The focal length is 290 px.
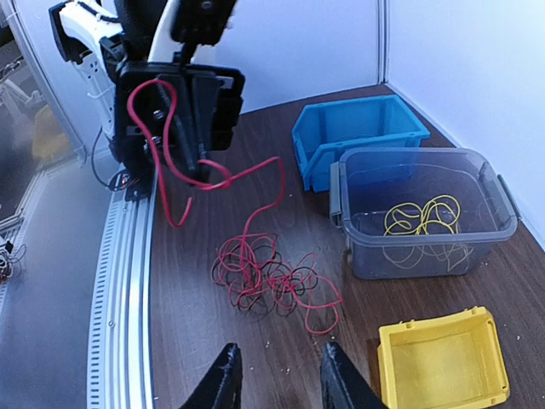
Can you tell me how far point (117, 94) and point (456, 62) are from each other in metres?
0.677

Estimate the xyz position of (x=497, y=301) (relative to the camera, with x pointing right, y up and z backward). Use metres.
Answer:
(0.344, -0.154, -0.341)

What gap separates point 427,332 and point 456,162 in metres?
0.265

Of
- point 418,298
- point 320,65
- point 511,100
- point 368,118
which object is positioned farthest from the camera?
point 320,65

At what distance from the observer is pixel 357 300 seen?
39.6cm

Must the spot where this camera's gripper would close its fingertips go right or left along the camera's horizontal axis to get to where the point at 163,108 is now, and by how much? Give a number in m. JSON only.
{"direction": "left", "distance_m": 0.077}

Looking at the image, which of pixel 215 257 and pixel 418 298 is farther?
pixel 215 257

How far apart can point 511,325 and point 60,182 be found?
3.788 feet

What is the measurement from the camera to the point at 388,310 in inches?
14.78

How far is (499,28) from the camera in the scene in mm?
364

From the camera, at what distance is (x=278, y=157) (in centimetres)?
62.8

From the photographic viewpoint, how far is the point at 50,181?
767 mm

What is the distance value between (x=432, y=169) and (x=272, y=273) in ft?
1.001

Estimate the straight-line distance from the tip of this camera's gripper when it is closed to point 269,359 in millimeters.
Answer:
309

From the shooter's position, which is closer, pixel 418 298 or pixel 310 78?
pixel 418 298

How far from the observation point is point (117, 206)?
614mm

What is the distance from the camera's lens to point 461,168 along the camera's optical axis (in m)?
0.401

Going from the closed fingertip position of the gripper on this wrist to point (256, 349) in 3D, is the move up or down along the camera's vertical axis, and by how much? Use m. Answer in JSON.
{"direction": "down", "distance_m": 0.151}

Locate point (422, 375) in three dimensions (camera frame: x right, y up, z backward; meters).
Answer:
(0.193, -0.228, -0.301)

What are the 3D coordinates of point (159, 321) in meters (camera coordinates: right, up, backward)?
(-0.188, -0.191, -0.412)

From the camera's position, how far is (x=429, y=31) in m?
0.567

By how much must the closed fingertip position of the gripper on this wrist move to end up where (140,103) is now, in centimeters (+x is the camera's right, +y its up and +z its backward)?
(-9.9, 12.6, -9.2)

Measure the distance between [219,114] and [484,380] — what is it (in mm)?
449

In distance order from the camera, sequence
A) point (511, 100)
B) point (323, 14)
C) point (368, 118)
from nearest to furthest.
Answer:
point (511, 100) → point (368, 118) → point (323, 14)

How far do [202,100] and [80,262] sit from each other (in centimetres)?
54.1

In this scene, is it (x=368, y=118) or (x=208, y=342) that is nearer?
(x=208, y=342)

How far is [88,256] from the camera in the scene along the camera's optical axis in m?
0.522
